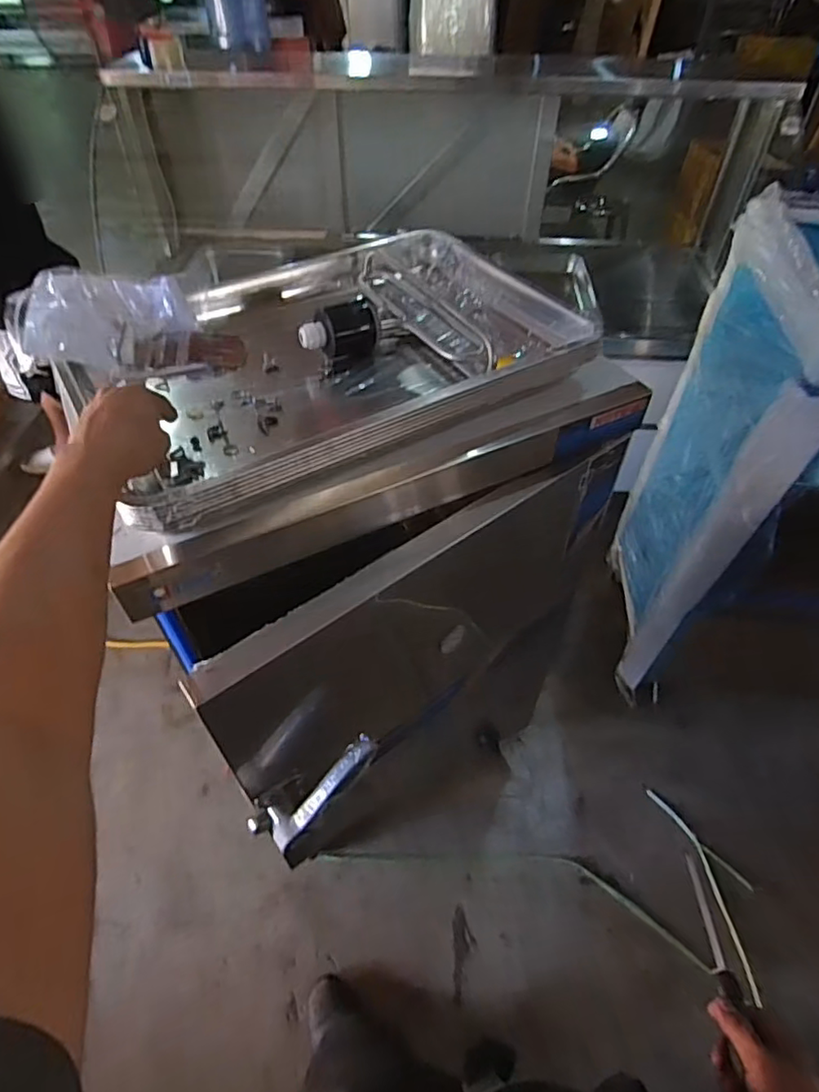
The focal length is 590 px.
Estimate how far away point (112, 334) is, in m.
0.691
